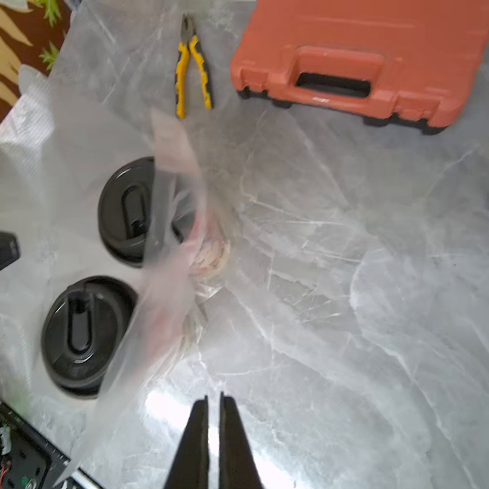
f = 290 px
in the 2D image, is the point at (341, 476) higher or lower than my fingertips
Lower
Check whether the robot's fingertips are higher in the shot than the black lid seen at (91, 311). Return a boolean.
False
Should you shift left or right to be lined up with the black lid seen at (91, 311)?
left
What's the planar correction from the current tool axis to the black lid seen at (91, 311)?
3.5 inches left; 1.8 inches down
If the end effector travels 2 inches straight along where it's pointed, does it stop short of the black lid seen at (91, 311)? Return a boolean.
True
